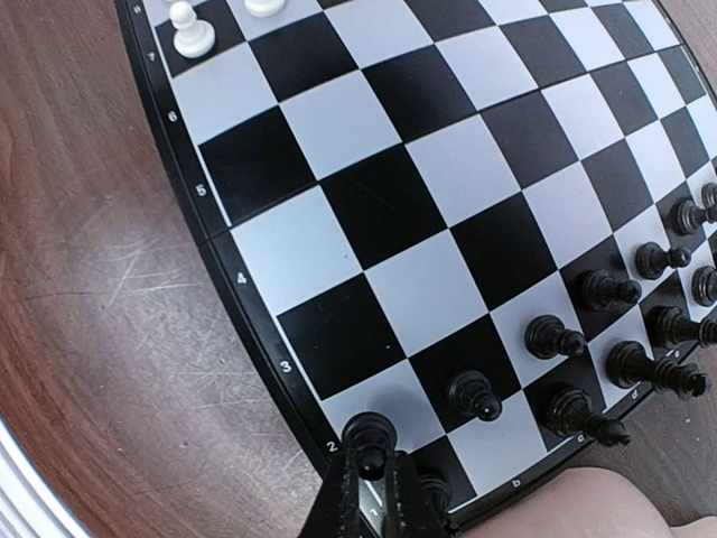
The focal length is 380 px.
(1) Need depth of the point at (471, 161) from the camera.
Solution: About 0.124 meters
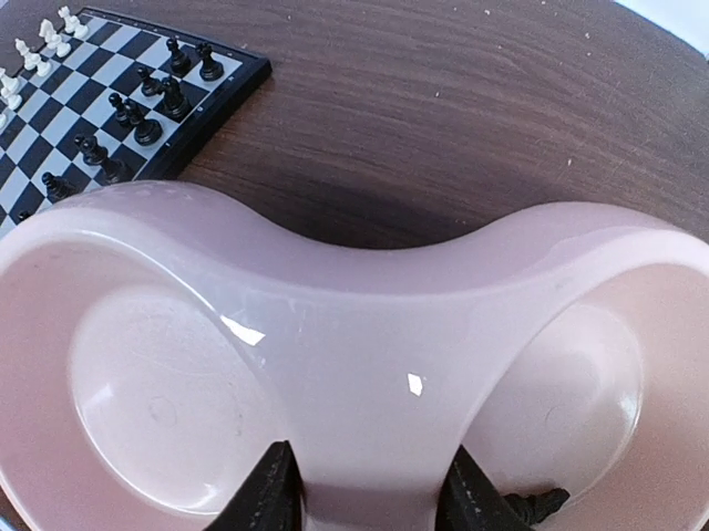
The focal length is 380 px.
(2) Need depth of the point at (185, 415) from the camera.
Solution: About 0.117 meters
